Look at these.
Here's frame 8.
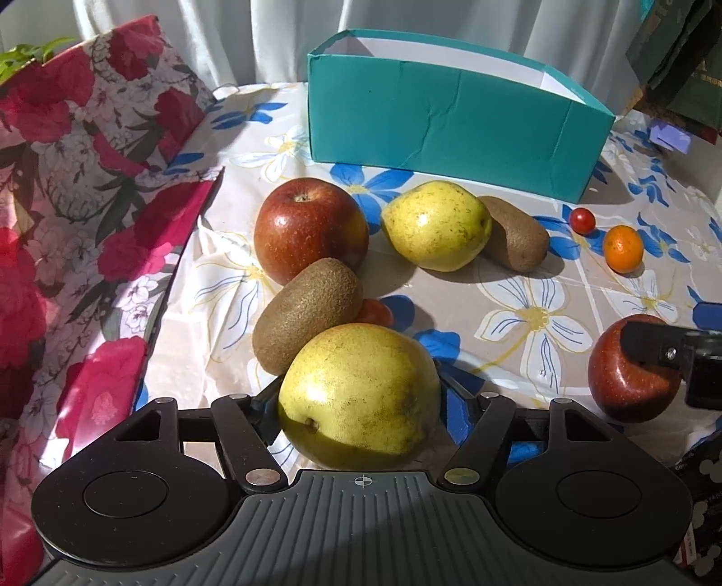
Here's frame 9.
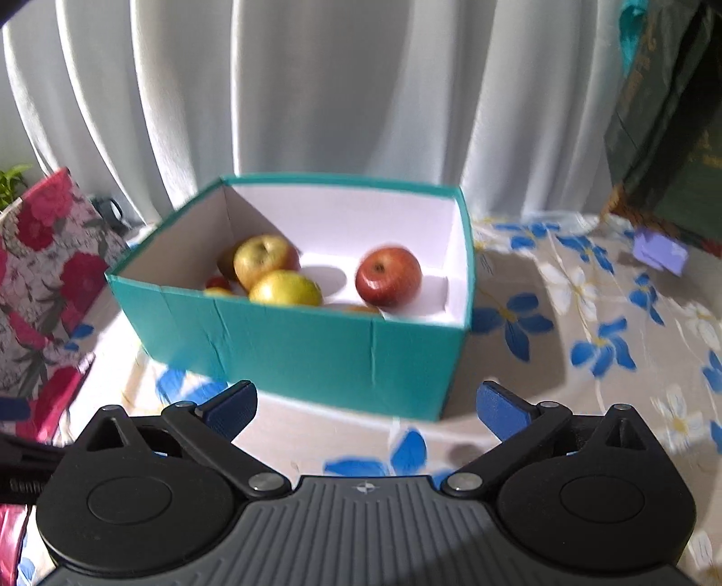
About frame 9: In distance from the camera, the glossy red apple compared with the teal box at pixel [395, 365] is farther.
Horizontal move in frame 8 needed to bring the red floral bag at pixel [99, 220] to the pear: right.
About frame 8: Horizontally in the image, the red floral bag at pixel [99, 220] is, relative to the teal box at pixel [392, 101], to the left.
